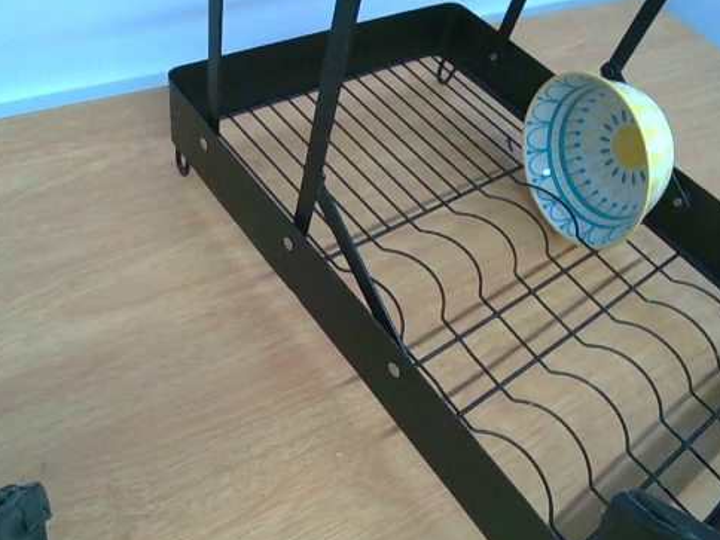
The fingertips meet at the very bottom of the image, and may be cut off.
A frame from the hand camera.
- gripper-frame in-plane gripper move to the yellow-dotted bowl at 597,137: Right 199 millimeters / up 3 millimeters.
- the dish rack at 527,356 horizontal offset from tool tip: Right 132 millimeters.
